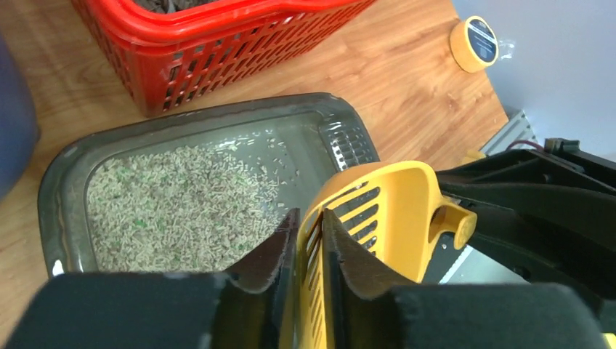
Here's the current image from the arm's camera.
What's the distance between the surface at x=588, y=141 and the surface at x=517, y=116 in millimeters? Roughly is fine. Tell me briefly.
148 mm or so.
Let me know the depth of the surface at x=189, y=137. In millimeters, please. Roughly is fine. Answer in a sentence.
The depth is 357 mm.
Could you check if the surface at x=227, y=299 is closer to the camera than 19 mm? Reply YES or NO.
NO
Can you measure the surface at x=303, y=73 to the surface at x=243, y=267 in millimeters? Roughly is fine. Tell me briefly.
Estimated: 426 mm.
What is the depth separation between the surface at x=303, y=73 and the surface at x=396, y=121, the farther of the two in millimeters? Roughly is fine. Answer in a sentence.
I'd say 78 mm.
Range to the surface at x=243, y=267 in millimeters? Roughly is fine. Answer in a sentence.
The camera is 79 mm from the surface at x=243, y=267.
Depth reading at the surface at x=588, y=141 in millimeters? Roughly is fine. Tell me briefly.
Roughly 681 mm from the viewpoint.
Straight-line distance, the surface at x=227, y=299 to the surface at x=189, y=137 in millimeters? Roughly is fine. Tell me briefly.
Approximately 354 mm.
